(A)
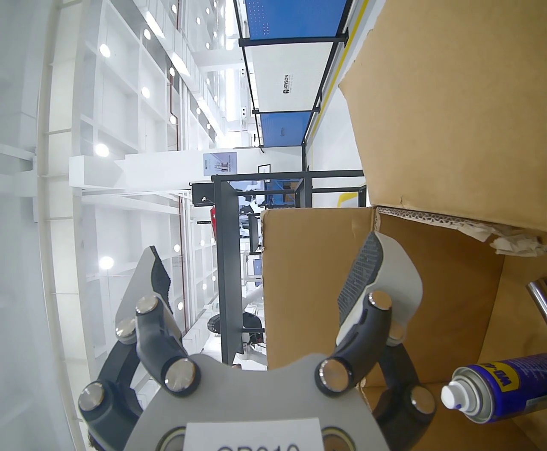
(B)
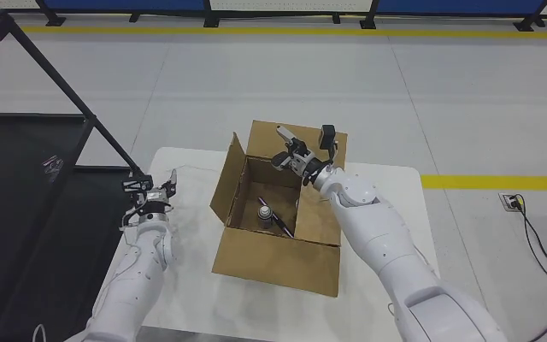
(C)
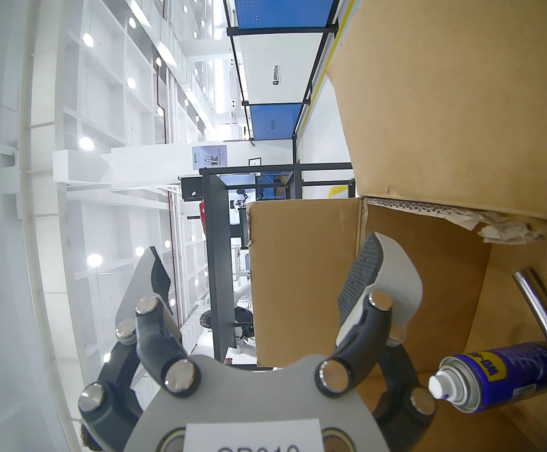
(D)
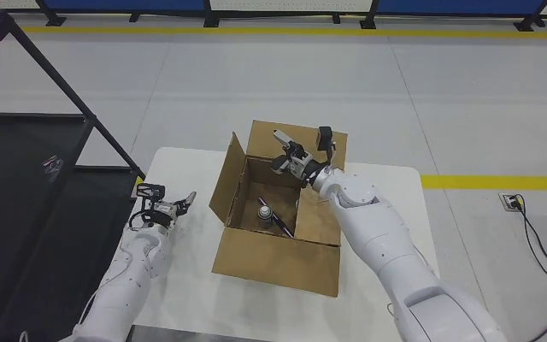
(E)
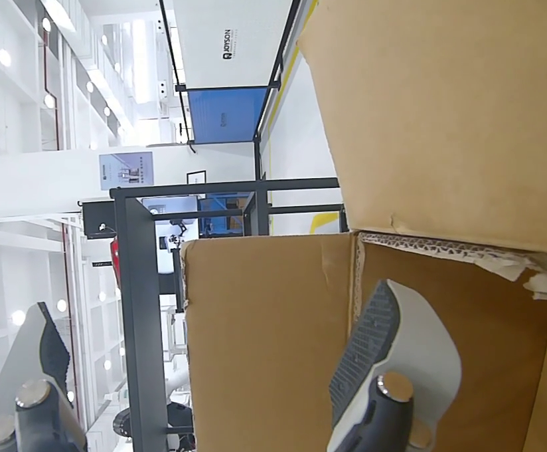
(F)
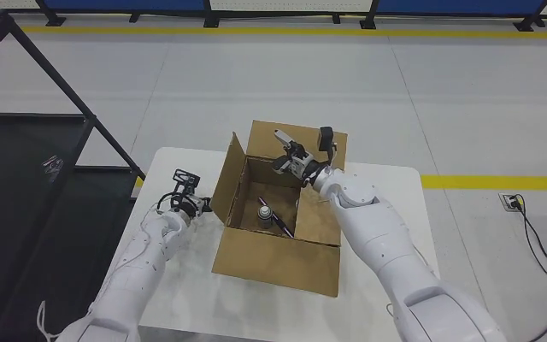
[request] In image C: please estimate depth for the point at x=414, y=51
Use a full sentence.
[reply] The z-distance from the camera to the point at x=414, y=51 is 8.4 cm.
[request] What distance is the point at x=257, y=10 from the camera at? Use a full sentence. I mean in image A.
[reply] In camera coordinates, the point at x=257, y=10 has a depth of 174.5 cm.
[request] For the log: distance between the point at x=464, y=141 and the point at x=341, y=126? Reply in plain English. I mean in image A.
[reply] Straight-line distance, the point at x=464, y=141 to the point at x=341, y=126: 270.2 cm.
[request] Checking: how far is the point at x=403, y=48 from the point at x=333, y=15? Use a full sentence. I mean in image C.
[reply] distance from the point at x=403, y=48 to the point at x=333, y=15 is roughly 275.7 cm
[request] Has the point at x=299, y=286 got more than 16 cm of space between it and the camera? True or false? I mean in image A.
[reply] true
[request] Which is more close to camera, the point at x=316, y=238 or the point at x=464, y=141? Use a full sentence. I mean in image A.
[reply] Weighing the point at x=316, y=238 against the point at x=464, y=141 for camera distance, the nearer is the point at x=464, y=141.
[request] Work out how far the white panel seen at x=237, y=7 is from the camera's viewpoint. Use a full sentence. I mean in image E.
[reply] The camera sees the white panel seen at x=237, y=7 at a depth of 256.1 cm.
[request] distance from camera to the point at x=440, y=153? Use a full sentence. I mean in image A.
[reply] The camera's distance to the point at x=440, y=153 comes out to 10.0 cm.
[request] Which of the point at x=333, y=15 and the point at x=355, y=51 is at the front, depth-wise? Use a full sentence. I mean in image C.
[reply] Looking at the point at x=333, y=15 and the point at x=355, y=51, the camera sits closer to the point at x=355, y=51.
